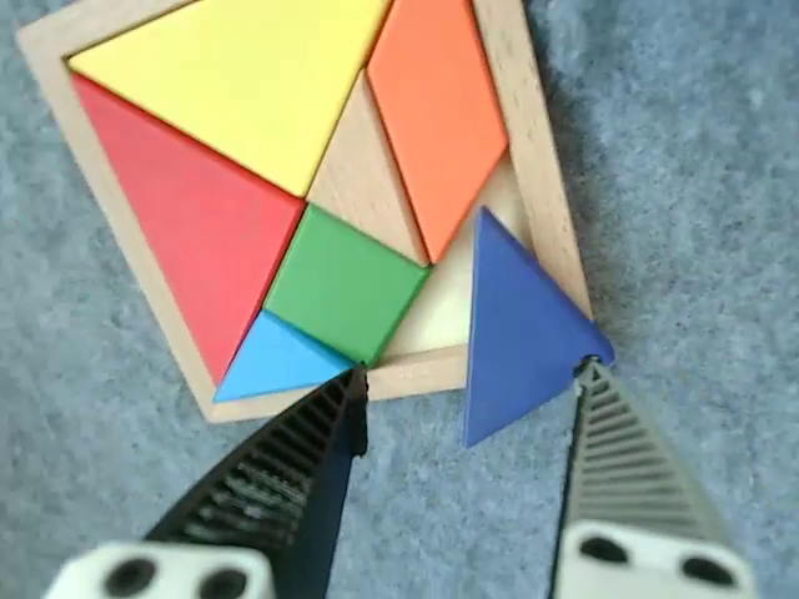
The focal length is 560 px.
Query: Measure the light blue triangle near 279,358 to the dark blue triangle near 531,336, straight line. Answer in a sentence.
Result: The distance of the light blue triangle near 279,358 from the dark blue triangle near 531,336 is about 0.071 metres.
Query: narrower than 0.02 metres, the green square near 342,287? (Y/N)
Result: N
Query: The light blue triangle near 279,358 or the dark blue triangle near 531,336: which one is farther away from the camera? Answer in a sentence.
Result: Between the light blue triangle near 279,358 and the dark blue triangle near 531,336, the more distant from the lens is the light blue triangle.
